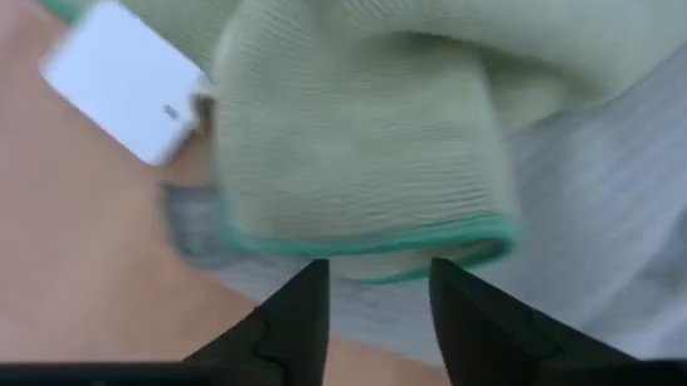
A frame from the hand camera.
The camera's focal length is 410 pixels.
<question>Determine the physical width of the white tag at (118,72). [metres]</question>
<answer>0.048</answer>
<question>Find the distance between the white tag at (118,72) and the sage-green towel at (379,73). [metres]</question>
<answer>0.086</answer>
<question>Quick one: depth of the sage-green towel at (379,73)? [metres]</question>
<answer>0.124</answer>
<question>Depth reading at the white tag at (118,72)? [metres]</question>
<answer>0.135</answer>
